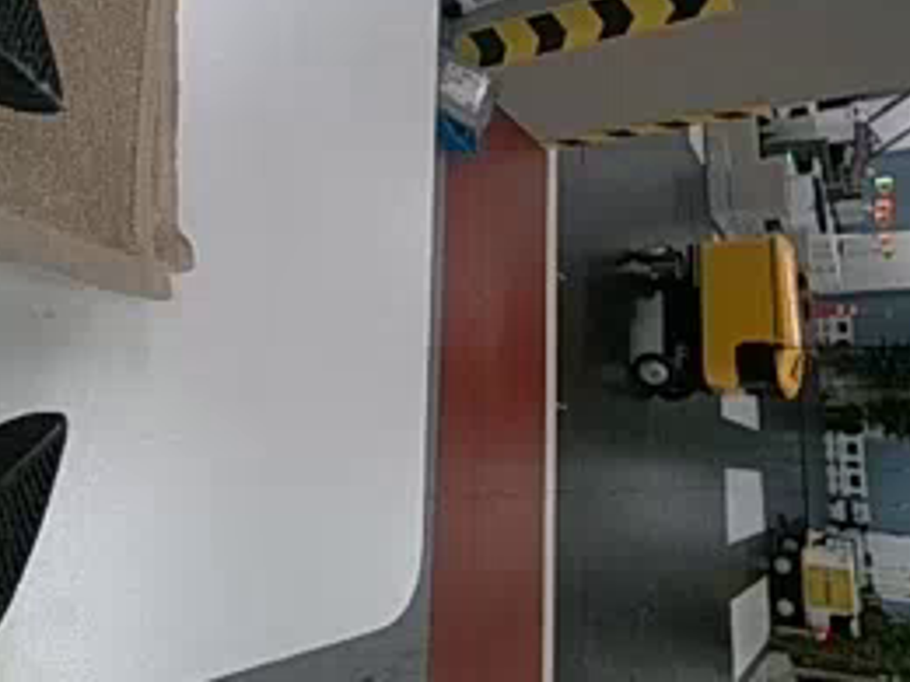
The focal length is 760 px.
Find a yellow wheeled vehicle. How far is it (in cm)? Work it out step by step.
Pixel: (719, 306)
Edges: (710, 241), (724, 391)
Apparent size = sqrt((724 - 710)^2 + (391 - 241)^2) = 151 px
True size ≈ 75.3 cm
Distance = focal length * true size / apparent size = 760 * 75.3 / 151 = 379.0 cm
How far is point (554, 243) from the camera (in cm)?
315.1
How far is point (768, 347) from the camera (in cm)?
352.0
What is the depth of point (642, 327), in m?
4.24
